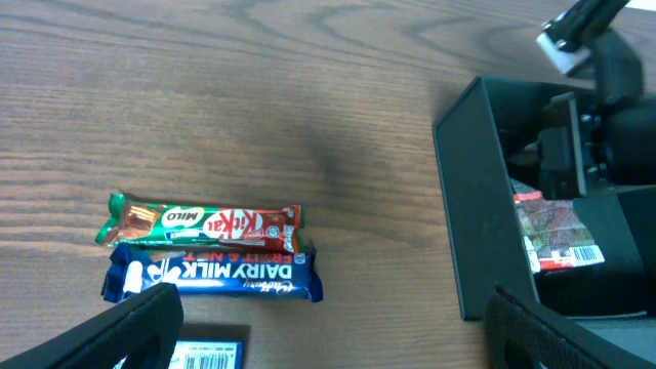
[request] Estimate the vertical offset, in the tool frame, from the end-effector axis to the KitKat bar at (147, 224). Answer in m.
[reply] down: 0.052 m
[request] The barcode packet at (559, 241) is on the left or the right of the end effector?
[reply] right
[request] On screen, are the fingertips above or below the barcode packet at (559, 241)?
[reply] below
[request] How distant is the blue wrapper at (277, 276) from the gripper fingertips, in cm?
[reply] 14.4 cm
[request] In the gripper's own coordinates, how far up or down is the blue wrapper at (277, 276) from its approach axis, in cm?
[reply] down: 8.7 cm
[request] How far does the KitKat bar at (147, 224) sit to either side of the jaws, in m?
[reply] left: 0.125 m
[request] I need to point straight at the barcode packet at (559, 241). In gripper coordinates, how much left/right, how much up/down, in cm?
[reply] right: 18.9 cm, then down: 9.0 cm
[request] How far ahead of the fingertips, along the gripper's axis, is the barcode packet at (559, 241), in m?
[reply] 0.154 m
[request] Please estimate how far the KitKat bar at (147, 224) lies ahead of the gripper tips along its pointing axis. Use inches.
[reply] 4.7 in
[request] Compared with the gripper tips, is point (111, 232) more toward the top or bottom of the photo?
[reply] top
